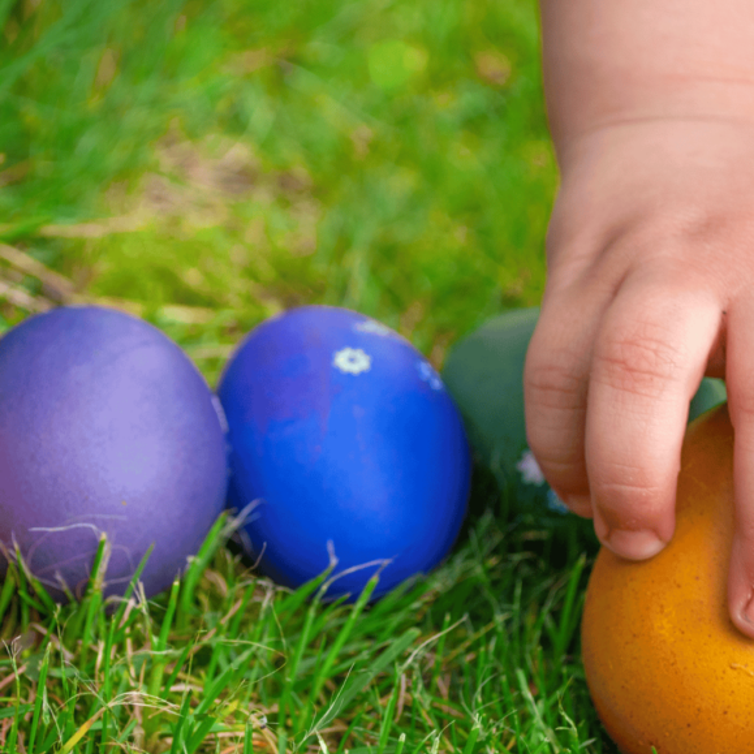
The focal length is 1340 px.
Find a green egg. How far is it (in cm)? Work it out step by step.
Position in the image: (504, 405)
Edges: (442, 374), (692, 418)
Apparent size = sqrt((692 - 442)**2 + (418 - 374)**2) = 254 px
Physical size ~ 4.7 cm
Depth = focal length * physical size / apparent size = 1340 * 4.7 / 254 = 24.8 cm
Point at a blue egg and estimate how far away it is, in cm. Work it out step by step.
Position in the image: (341, 449)
Edges: (287, 314), (396, 582)
Apparent size = sqrt((396 - 287)**2 + (582 - 314)**2) = 289 px
Physical size ~ 5.0 cm
Depth = focal length * physical size / apparent size = 1340 * 5.0 / 289 = 23.2 cm
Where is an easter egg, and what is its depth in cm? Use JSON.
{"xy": [702, 650], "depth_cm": 19.4}
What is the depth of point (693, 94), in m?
0.21
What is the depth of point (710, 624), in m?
0.19
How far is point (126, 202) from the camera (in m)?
0.31
